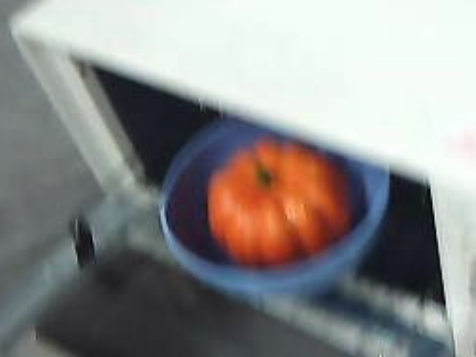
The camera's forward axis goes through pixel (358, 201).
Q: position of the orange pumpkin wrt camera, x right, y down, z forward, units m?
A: [-0.045, -0.003, 0.472]
